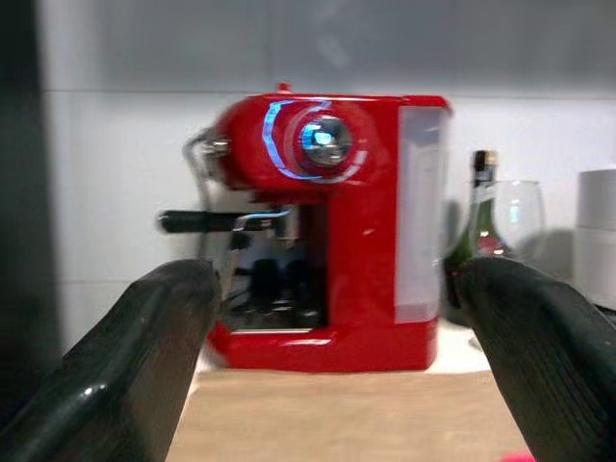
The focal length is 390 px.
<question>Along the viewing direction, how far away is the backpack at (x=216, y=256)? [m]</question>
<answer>no backpack in view</answer>
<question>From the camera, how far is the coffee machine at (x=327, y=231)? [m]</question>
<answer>0.400</answer>
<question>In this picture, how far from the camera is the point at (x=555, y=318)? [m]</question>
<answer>0.065</answer>
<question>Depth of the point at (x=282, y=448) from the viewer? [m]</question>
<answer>0.277</answer>
